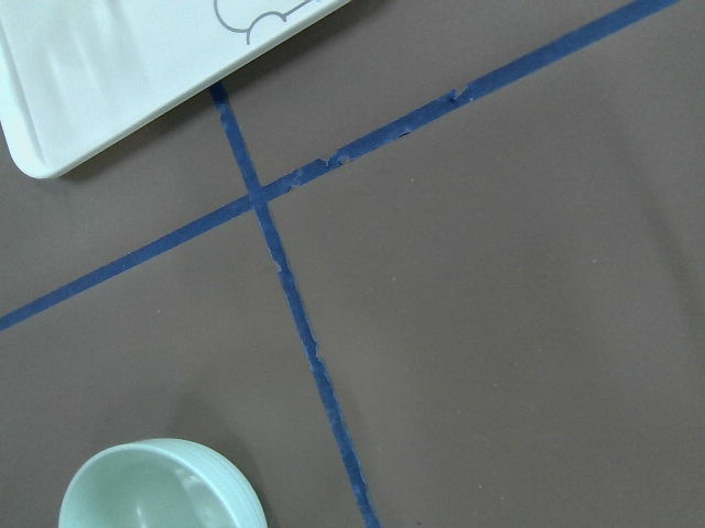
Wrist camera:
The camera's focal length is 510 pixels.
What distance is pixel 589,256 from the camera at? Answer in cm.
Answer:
Roughly 25.6 centimetres
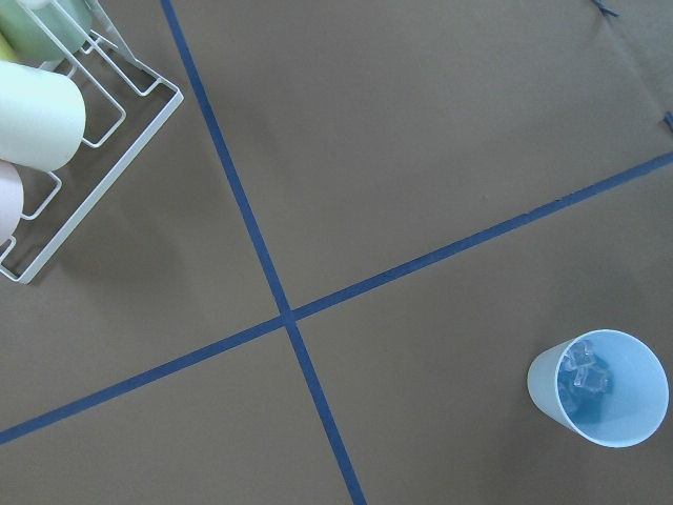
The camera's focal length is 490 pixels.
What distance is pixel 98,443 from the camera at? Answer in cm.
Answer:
Roughly 40.5 centimetres
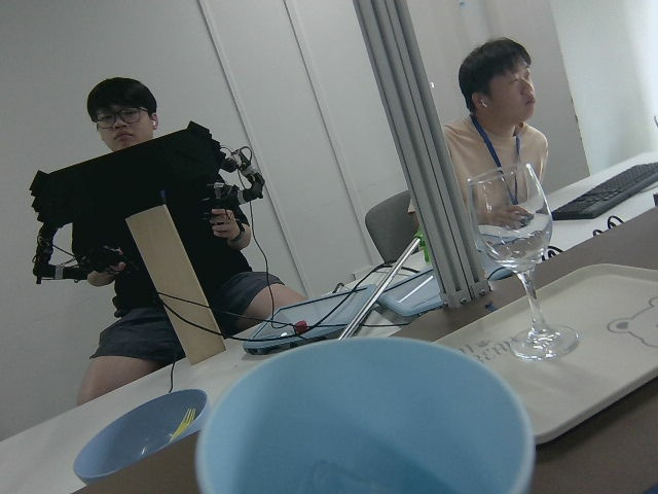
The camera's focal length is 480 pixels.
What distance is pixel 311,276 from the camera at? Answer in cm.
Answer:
Roughly 264.8 centimetres
